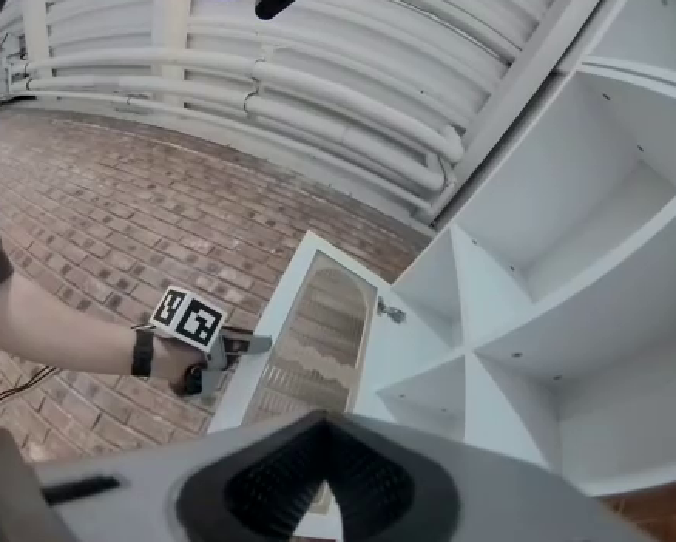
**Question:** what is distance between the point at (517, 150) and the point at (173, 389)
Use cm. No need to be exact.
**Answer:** Approximately 72cm.

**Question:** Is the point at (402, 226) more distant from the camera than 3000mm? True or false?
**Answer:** False

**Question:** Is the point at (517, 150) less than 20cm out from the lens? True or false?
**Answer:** False

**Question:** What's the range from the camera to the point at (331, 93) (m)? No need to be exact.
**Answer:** Estimated at 0.85m.

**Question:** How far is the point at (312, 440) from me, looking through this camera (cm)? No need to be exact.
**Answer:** Around 8cm.

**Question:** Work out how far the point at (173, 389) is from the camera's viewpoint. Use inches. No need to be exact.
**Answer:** I'd say 11in.

